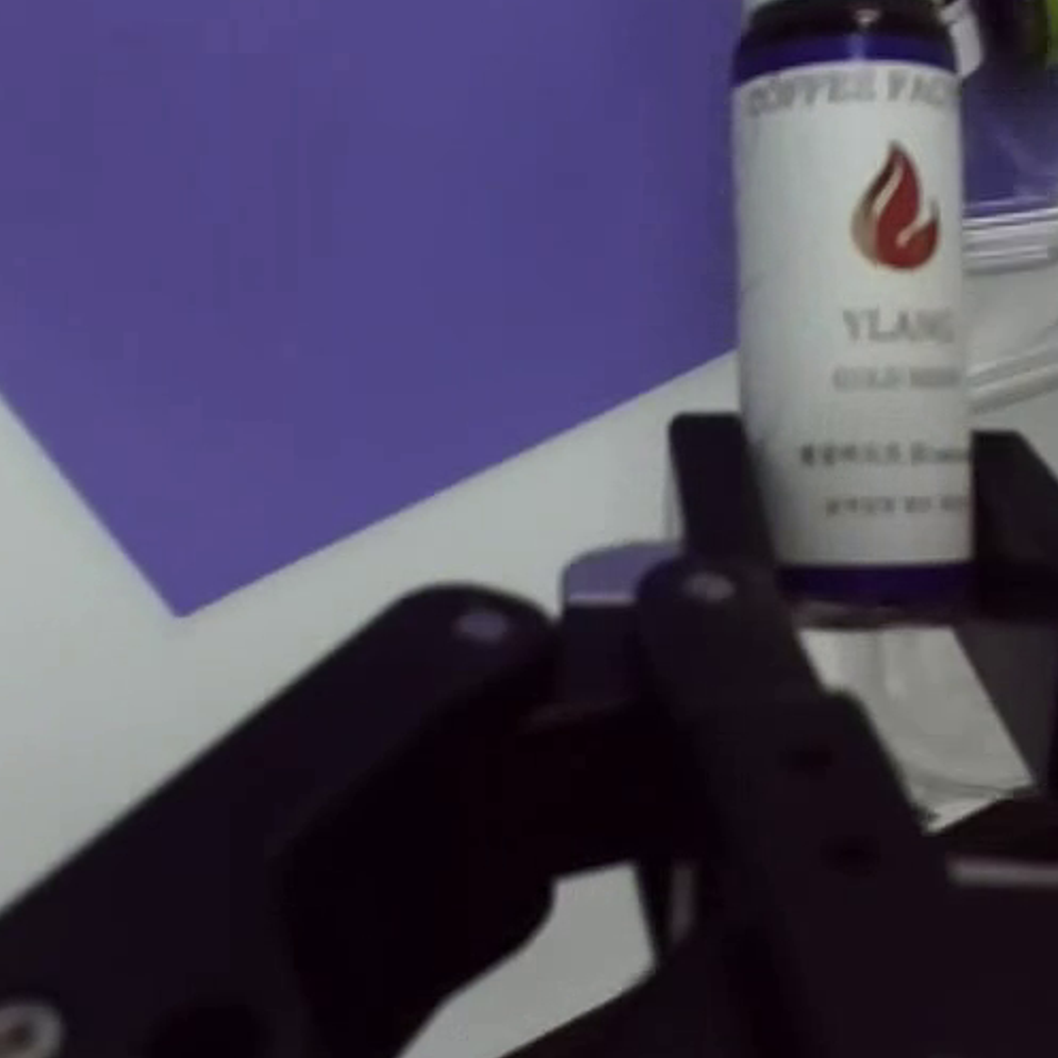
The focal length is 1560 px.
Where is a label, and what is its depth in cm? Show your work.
Location: (850, 169)
Endpoints: (845, 41), (859, 566)
Span in the image = √((859 - 845)² + (566 - 41)²) = 525 px
True span ≈ 5.6 cm
Distance = focal length × true span / span in the image = 1560 × 5.6 / 525 = 16.6 cm
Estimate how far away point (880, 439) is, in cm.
16.2
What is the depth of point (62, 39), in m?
0.279
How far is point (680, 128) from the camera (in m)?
0.298
